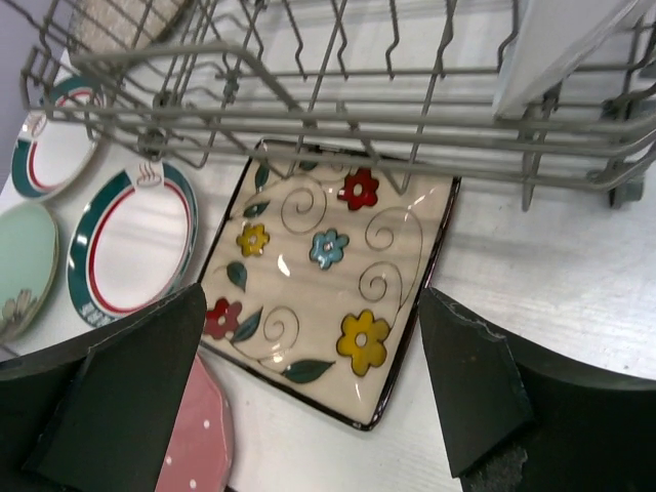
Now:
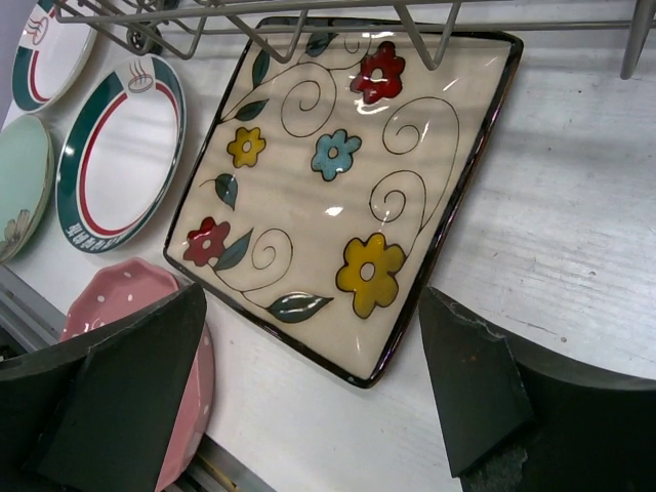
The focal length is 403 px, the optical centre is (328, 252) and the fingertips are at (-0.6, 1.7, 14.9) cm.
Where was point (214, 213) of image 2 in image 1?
[227, 294]
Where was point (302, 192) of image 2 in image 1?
[303, 277]
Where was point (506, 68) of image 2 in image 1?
[451, 191]
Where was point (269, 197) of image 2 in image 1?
[275, 281]
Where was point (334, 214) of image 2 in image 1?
[331, 295]
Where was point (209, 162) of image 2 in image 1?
[221, 251]
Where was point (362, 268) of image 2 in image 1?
[356, 337]
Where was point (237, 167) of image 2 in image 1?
[245, 256]
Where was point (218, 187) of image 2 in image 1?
[230, 272]
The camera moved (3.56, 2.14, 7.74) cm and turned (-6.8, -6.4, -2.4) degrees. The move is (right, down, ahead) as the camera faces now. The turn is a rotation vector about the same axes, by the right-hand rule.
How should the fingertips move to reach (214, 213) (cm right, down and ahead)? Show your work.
Same point in image 1: (227, 294)
Lens distortion: small
Without the rotation = (227, 294) rotated by (6.8, 6.4, 2.4) degrees = (273, 242)
Parallax in x = 273 − 214 = 59 px
Pixels from centre = 273 − 328 = -55 px
Depth = (focal length × move right − pixels from centre × move ahead) ÷ parallax = (403 × 3.56 − (-55) × 7.74) ÷ 59 = (1434.68 − (-425.7)) ÷ 59 = 1860.38 ÷ 59 = 31.5 cm
Right of the camera = (x − centre x) × depth ÷ focal length = (214 − 328) × 31.5 ÷ 403 = -8.9 cm
Down from the camera = (y − centre y) × depth ÷ focal length = (213 − 252) × 31.5 ÷ 403 = -3.0 cm
Offset = (right, down, depth) − fingertips = (-8.9, -3.0, 31.5) − (-0.6, 1.7, 14.9) = (-8.3, -4.7, 16.6) cm
If I closed now, would that point be between the fingertips? no
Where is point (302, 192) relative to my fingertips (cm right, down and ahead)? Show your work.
Same point in image 1: (303, 277)
Lens distortion: small
Without the rotation = (303, 277) rotated by (6.8, 6.4, 2.4) degrees = (348, 229)
Parallax in x = 348 − 302 = 46 px
Pixels from centre = 348 − 328 = 20 px
Depth = (focal length × move right − pixels from centre × move ahead) ÷ parallax = (403 × 3.56 − 20 × 7.74) ÷ 46 = (1434.68 − 154.8) ÷ 46 = 1279.88 ÷ 46 = 27.8 cm
Right of the camera = (x − centre x) × depth ÷ focal length = (302 − 328) × 27.8 ÷ 403 = -1.8 cm
Down from the camera = (y − centre y) × depth ÷ focal length = (192 − 252) × 27.8 ÷ 403 = -4.1 cm
Offset = (right, down, depth) − fingertips = (-1.8, -4.1, 27.8) − (-0.6, 1.7, 14.9) = (-1.2, -5.8, 12.9) cm
If I closed now, would that point be between the fingertips? no
